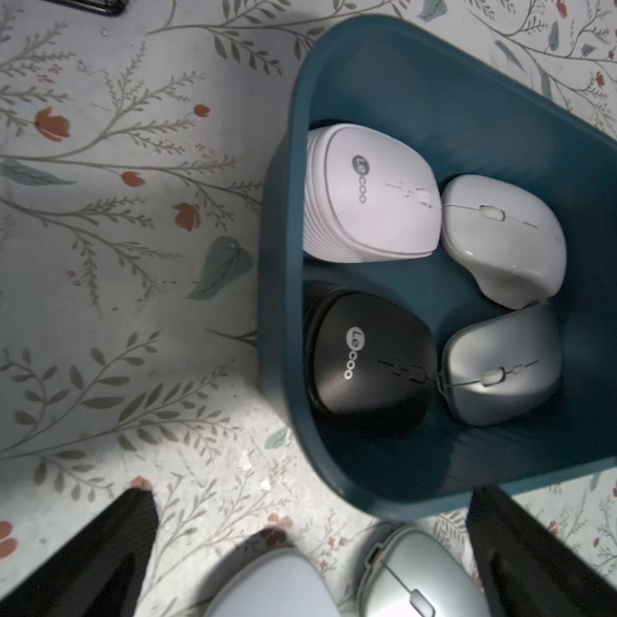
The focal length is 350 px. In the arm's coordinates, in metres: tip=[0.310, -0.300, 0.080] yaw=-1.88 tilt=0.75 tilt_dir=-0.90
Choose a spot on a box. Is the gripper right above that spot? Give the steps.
Box: at (605, 224)
Spot straight below the gripper: (238, 448)
Offset right in the image ≈ 0.217 m
Offset up in the image ≈ 0.113 m
Image right, in the arm's axes = (cos(yaw), sin(yaw)) = (cos(-1.88), sin(-1.88)) = (-0.304, -0.953)
Image up, in the arm's axes = (-sin(yaw), cos(yaw)) = (0.953, -0.304)
Move = offset right × image right + offset up × image up = 0.217 × (-0.304, -0.953) + 0.113 × (0.953, -0.304) = (0.042, -0.241) m
Target = tip + move = (0.310, -0.300) + (0.042, -0.241) = (0.352, -0.541) m
Distance to move = √(0.042² + (-0.241)²) = 0.245 m
Lined up (within 0.02 m)? 0.245 ≥ 0.02, so no
